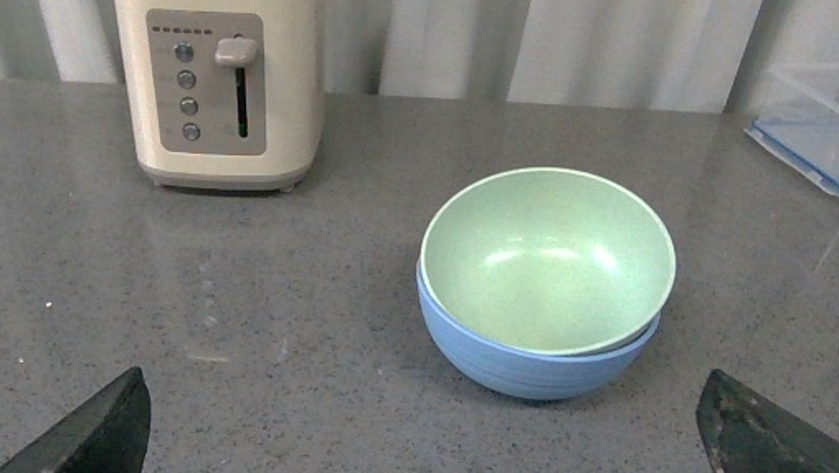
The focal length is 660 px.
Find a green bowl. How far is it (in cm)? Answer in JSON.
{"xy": [549, 260], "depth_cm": 41.6}
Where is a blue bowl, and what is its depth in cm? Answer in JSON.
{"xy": [509, 369], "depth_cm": 33.2}
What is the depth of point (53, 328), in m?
0.402
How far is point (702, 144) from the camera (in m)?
0.703
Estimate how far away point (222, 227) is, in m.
0.514
